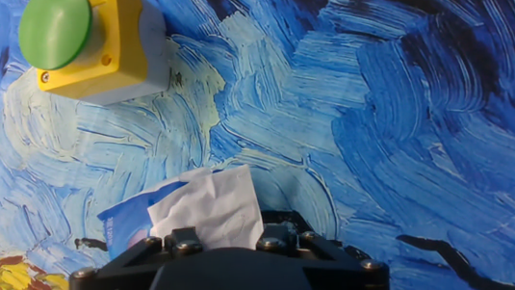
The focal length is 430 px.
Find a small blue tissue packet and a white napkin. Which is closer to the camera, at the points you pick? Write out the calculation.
Small blue tissue packet: at (125, 218), depth ≈ 27.7 cm
White napkin: at (213, 204), depth ≈ 24.2 cm
Comparison: 24.2 < 27.7
Closer to the camera: white napkin
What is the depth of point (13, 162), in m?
0.388
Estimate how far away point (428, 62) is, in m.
0.268
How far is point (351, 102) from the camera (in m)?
0.282
